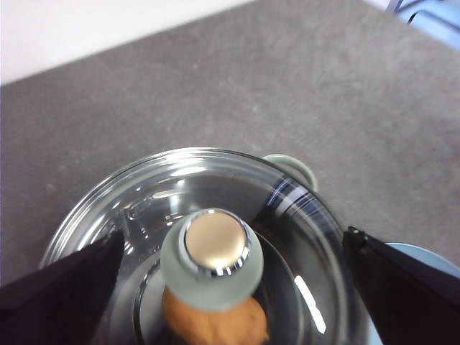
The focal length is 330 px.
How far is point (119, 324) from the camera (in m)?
0.296
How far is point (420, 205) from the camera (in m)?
0.485
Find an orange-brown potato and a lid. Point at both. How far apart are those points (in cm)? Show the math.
Orange-brown potato: pixel (240, 325), depth ≈ 26.2 cm
Lid: pixel (305, 295), depth ≈ 31.5 cm
Gap in the image plane ≈ 6.4 cm
Depth gap = 31.5 - 26.2 = 5.3 cm
Straight-line distance = √(gap in the image plane² + depth gap²) = √(6.4² + 5.3²) = 8.3 cm
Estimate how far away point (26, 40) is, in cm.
52.2
